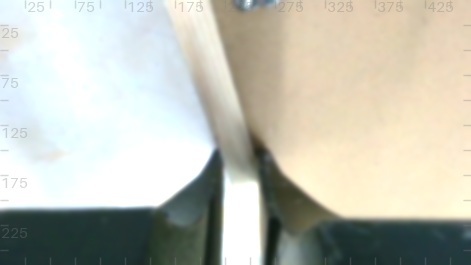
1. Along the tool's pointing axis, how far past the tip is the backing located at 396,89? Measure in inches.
Around 1.0 inches
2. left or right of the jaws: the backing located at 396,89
Right
